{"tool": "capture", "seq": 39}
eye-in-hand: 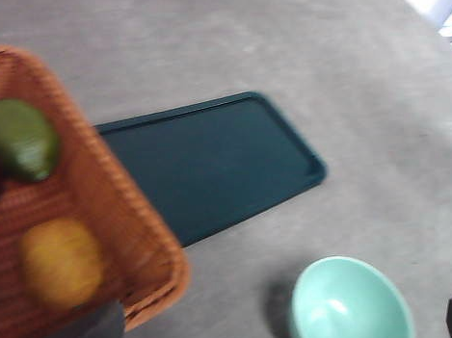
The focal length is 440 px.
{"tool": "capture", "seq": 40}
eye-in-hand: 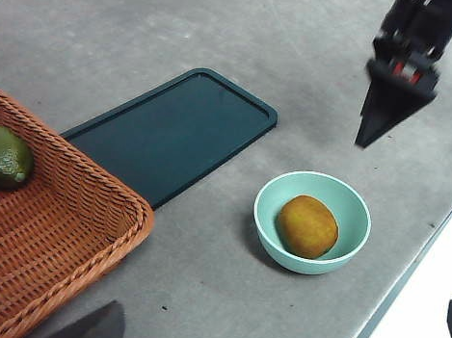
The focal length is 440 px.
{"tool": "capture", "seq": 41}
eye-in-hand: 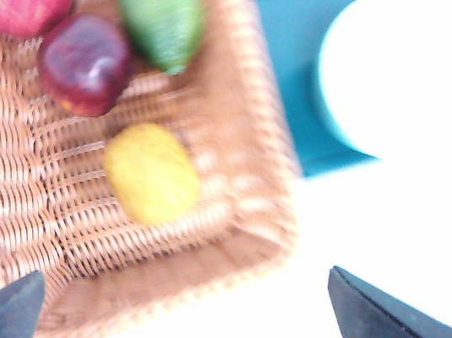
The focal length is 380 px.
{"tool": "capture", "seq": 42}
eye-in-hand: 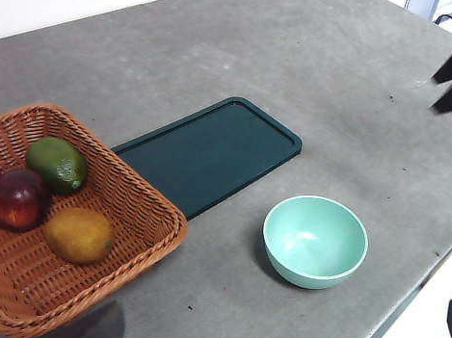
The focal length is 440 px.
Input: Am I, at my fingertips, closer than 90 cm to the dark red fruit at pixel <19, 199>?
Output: Yep.
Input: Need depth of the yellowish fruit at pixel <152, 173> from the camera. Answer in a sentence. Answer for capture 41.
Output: From the lens, the yellowish fruit at pixel <152, 173> is about 23.7 cm away.
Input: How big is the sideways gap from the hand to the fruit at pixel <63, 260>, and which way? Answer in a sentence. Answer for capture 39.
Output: I need to move sideways to line up with the fruit at pixel <63, 260>, and the move is 16.6 cm left.
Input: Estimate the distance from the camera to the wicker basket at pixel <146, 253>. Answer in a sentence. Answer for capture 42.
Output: The wicker basket at pixel <146, 253> appears at a camera distance of 43.4 cm.
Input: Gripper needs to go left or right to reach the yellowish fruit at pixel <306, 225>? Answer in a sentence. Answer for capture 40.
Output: The yellowish fruit at pixel <306, 225> is positioned to the gripper's right.
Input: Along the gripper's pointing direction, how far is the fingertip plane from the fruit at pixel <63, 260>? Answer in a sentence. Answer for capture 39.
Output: The gripper's remaining advance to be level with the fruit at pixel <63, 260> is 18.3 cm.
